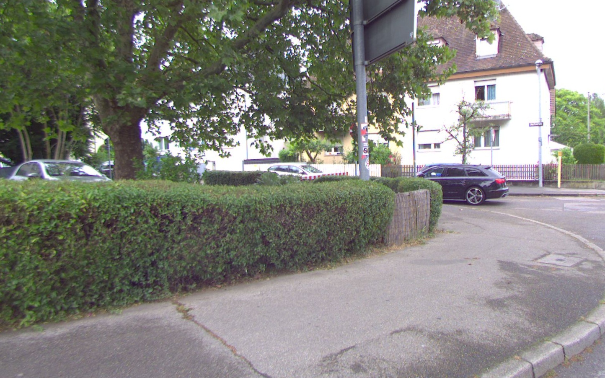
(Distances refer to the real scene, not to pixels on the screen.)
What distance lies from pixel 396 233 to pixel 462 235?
72.2 inches

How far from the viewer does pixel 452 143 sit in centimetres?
2656

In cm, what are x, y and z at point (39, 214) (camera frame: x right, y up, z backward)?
(-205, -19, -341)

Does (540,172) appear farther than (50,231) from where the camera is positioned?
Yes

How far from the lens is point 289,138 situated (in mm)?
13183

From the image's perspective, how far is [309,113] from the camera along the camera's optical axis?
10.1 m

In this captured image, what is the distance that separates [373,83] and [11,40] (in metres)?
6.77

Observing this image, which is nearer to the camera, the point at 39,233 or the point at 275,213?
the point at 39,233

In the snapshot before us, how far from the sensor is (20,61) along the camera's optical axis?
9018 millimetres

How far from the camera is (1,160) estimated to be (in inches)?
887

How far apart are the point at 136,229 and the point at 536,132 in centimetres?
2548

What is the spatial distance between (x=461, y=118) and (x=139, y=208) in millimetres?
24495

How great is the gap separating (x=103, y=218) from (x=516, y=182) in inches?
853

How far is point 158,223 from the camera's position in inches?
157

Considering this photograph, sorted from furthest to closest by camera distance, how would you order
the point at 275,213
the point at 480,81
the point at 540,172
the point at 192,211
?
the point at 480,81, the point at 540,172, the point at 275,213, the point at 192,211

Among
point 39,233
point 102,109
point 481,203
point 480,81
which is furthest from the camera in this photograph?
point 480,81

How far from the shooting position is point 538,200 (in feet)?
50.1

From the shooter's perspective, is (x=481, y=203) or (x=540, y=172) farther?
(x=540, y=172)

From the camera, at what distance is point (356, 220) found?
18.6 ft

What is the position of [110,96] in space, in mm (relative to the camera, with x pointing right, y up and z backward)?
(-3054, 1435, -6796)

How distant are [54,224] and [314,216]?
2.73 meters

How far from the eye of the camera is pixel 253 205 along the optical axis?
453 cm

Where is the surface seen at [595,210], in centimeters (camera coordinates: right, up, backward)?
(927, -65, -1264)
